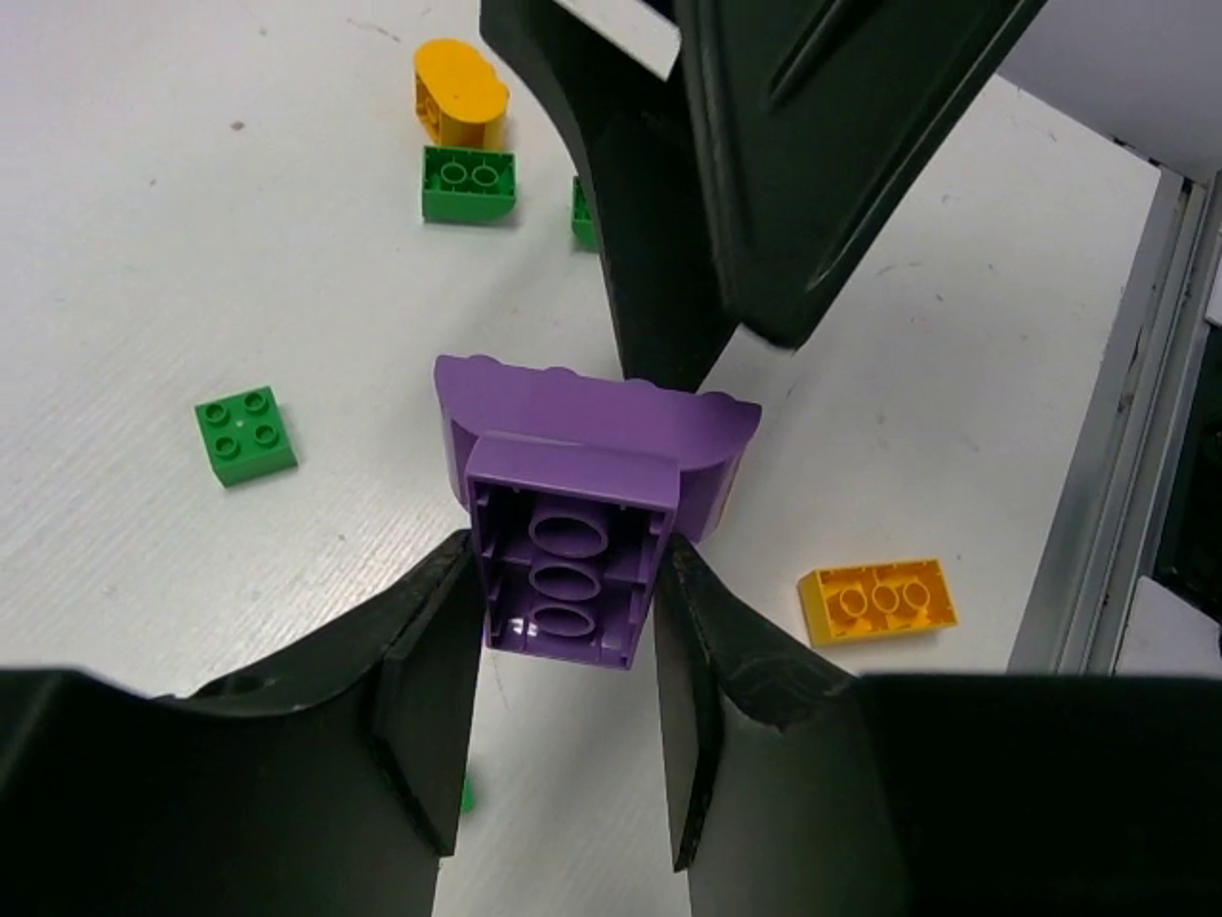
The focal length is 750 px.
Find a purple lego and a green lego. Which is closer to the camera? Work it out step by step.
Purple lego: pixel (579, 472), depth ≈ 12.1 cm
Green lego: pixel (243, 430), depth ≈ 31.4 cm
Compare the depths: 12.1 < 31.4
Closer: purple lego
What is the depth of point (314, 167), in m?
0.396
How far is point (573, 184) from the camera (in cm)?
40.1
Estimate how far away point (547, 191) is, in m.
0.420
